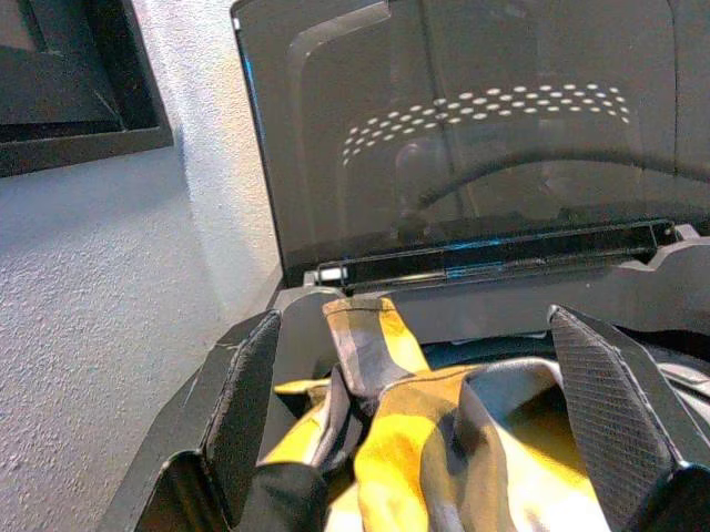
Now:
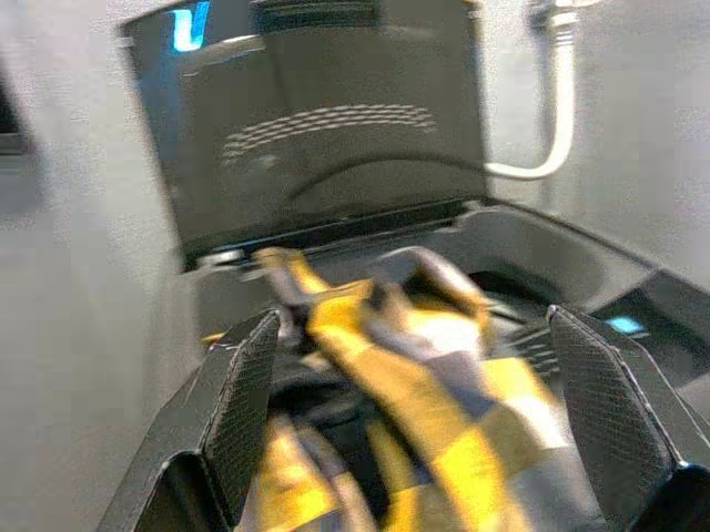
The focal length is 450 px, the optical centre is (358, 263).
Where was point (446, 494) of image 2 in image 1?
out of view
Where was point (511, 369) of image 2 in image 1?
out of view
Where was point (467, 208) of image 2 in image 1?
[674, 237]
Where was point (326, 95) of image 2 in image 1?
[478, 74]
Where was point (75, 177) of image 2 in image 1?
[212, 169]
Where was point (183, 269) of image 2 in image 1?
[283, 285]
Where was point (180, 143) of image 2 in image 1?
[292, 138]
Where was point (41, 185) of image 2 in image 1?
[180, 177]
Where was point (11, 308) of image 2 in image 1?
[121, 308]
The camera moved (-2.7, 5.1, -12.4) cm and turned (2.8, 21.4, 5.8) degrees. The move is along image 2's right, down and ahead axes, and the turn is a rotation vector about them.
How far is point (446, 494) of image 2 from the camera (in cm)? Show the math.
Same point in image 1: out of view, so can't triangulate
Estimated depth ≈ 21.4 cm
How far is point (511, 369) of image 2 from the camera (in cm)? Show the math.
Same point in image 1: out of view, so can't triangulate
Estimated depth ≈ 29.2 cm
